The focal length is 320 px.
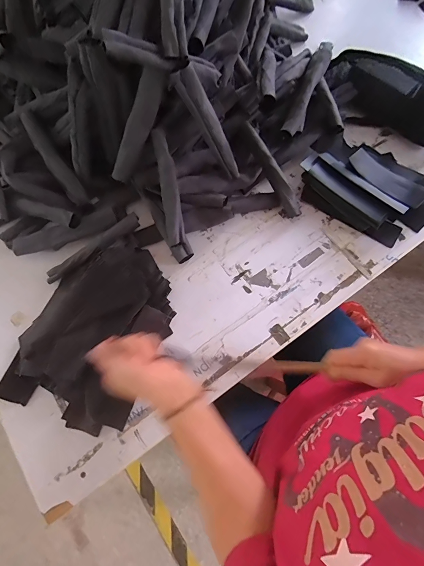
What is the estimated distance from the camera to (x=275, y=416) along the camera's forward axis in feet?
1.565

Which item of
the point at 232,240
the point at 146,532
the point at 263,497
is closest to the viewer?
the point at 263,497

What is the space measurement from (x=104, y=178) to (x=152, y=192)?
0.107 meters

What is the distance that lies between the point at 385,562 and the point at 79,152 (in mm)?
621

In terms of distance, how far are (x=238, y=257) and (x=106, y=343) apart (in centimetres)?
26.7

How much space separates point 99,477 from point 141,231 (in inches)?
15.69

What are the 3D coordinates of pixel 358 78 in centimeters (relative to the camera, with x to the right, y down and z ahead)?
(30.4, -42.3, 65.4)

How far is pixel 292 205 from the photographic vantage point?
576 millimetres

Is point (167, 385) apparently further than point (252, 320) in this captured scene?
No

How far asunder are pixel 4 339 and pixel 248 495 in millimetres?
446

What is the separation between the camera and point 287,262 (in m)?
0.567

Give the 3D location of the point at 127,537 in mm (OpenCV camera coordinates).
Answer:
(-288, 871, 1078)

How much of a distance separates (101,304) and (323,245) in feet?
1.321

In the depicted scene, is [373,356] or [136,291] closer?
[373,356]

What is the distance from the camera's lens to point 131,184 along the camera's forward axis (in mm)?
567

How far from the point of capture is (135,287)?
1.700 ft

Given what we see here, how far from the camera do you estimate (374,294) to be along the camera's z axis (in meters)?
1.321

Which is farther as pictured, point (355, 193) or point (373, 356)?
point (355, 193)

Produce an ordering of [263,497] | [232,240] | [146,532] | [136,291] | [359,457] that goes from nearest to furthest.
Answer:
1. [359,457]
2. [263,497]
3. [136,291]
4. [232,240]
5. [146,532]

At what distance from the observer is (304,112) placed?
57.7cm

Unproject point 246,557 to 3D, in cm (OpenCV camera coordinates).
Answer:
(3.4, 27.2, 31.3)

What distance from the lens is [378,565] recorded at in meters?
0.192

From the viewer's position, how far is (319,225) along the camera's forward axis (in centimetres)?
59.5
